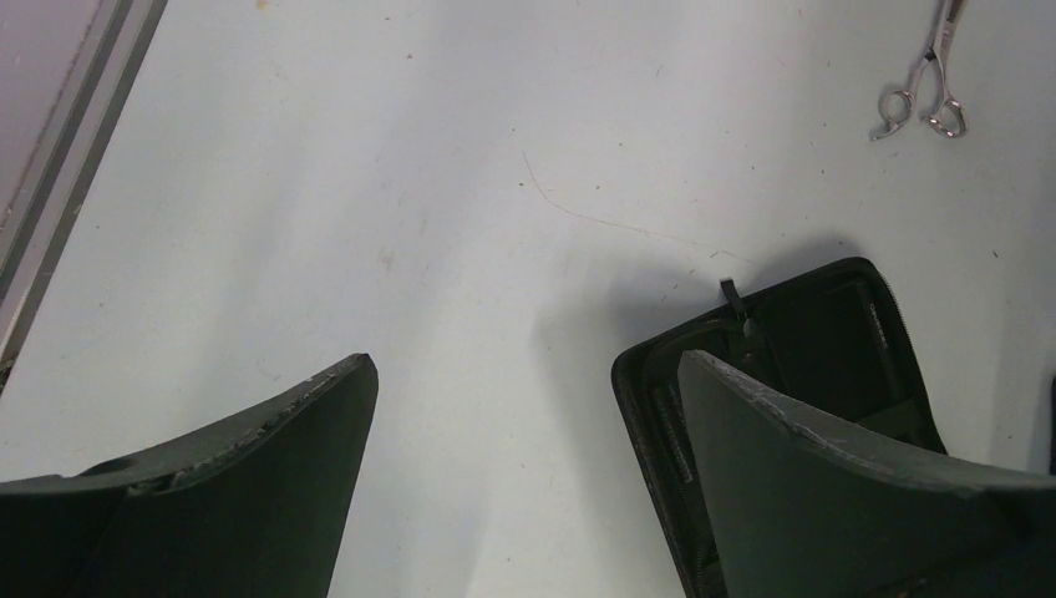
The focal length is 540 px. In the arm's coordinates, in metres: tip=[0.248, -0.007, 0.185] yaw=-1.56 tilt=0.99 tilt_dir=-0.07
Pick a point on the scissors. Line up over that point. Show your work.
Scissors: at (937, 55)
Where the gripper would land: (492, 364)
Offset right in the picture ≈ 0.317 m
Offset up in the picture ≈ 0.219 m
Picture right, in the arm's axes = (cos(yaw), sin(yaw)) = (cos(-1.56), sin(-1.56)) = (0.011, -1.000)
Picture up, in the arm's axes = (-sin(yaw), cos(yaw)) = (1.000, 0.011)
Move = offset right · picture right + offset up · picture up = 0.317 · (0.011, -1.000) + 0.219 · (1.000, 0.011) = (0.222, -0.315) m
Target = tip + move = (0.248, -0.007) + (0.222, -0.315) = (0.470, -0.322) m
Distance to move = √(0.222² + (-0.315)²) = 0.385 m
Lined up before the move (within 0.02 m)? 0.385 ≥ 0.02, so no
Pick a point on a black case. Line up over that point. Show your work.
Black case: at (812, 335)
Where the gripper would land: (492, 364)
Offset right in the picture ≈ 0.205 m
Offset up in the picture ≈ 0.017 m
Picture right, in the arm's axes = (cos(yaw), sin(yaw)) = (cos(-1.56), sin(-1.56)) = (0.011, -1.000)
Picture up, in the arm's axes = (-sin(yaw), cos(yaw)) = (1.000, 0.011)
Move = offset right · picture right + offset up · picture up = 0.205 · (0.011, -1.000) + 0.017 · (1.000, 0.011) = (0.019, -0.205) m
Target = tip + move = (0.248, -0.007) + (0.019, -0.205) = (0.267, -0.212) m
Distance to move = √(0.019² + (-0.205)²) = 0.206 m
Lined up before the move (within 0.02 m)? 0.206 ≥ 0.02, so no
